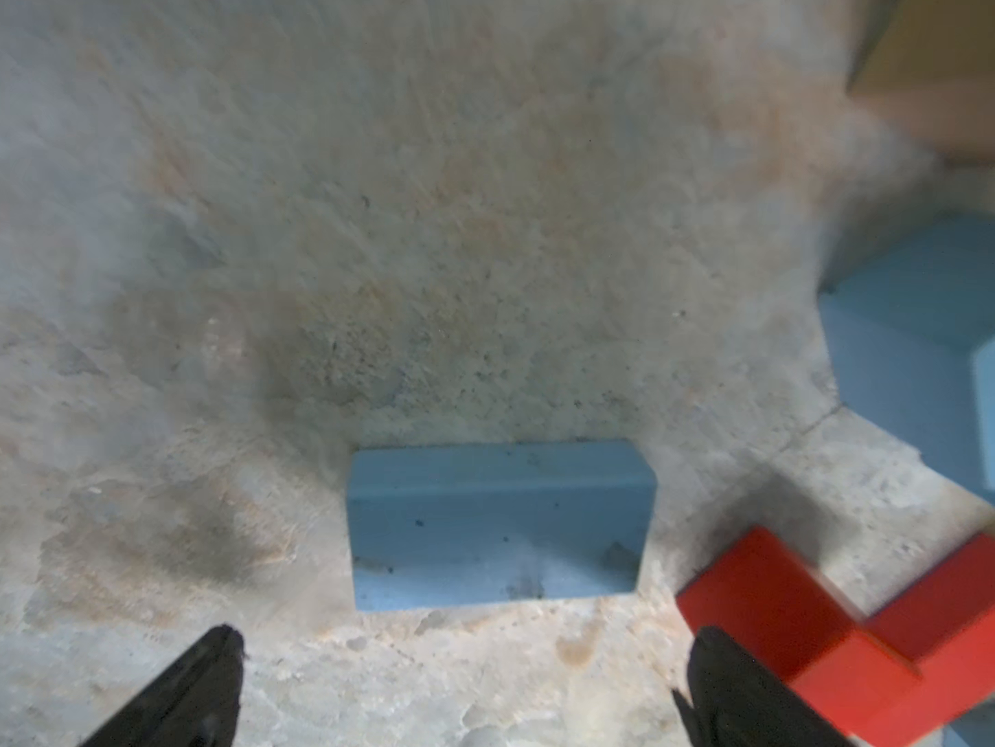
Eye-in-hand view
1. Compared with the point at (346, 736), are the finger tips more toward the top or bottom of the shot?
top
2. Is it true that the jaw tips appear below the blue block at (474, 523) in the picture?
yes
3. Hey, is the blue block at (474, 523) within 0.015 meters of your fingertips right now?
no
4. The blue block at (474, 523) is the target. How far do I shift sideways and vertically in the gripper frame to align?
right by 0.002 meters; up by 0.024 meters
